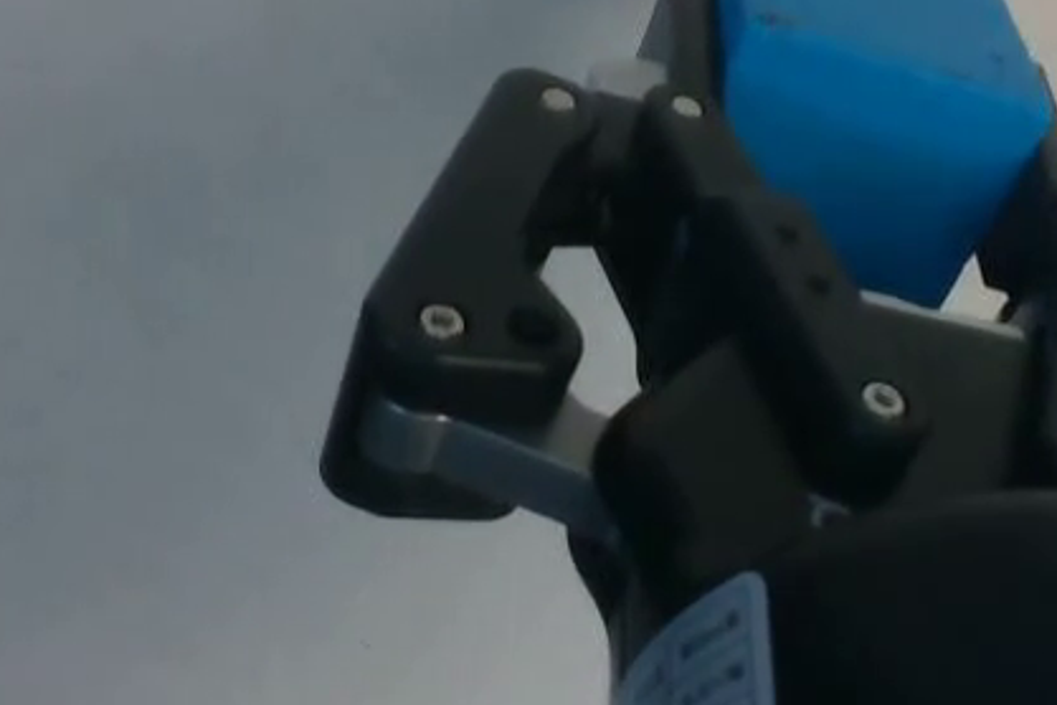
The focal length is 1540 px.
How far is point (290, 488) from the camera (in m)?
0.47
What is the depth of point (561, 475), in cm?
15.3
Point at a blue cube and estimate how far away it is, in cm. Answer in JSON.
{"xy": [883, 82], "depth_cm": 21.1}
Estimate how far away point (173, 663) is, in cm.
50.9
